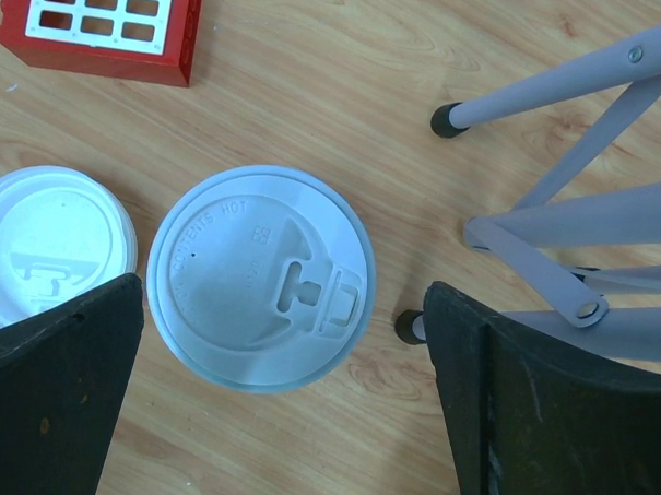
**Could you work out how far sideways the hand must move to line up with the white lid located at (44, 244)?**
13.3 centimeters to the left

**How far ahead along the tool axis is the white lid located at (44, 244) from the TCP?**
7.2 centimeters

